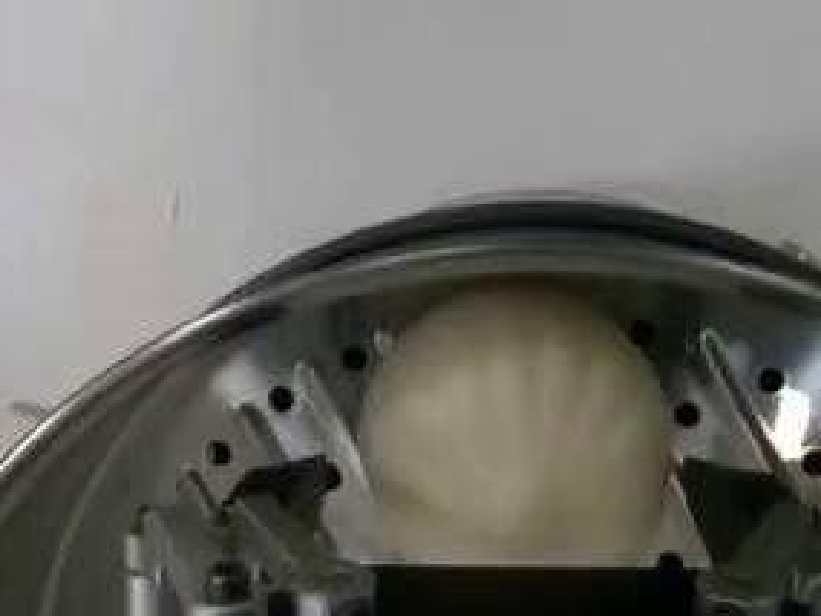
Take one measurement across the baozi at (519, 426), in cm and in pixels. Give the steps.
Physical span ≈ 7.2 cm
Endpoints: (358, 426), (672, 426)
Span in the image = 672 - 358 = 314 px
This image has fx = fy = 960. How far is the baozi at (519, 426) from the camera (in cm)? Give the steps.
Depth = focal length × physical span / span in the image = 960 × 7.2 / 314 = 22.0 cm
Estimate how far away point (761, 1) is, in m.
0.381
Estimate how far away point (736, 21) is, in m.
0.383
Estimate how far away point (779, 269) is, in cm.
17.1
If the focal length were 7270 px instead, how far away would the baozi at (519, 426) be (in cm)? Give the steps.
Depth = focal length × physical span / span in the image = 7270 × 7.2 / 314 = 166.7 cm
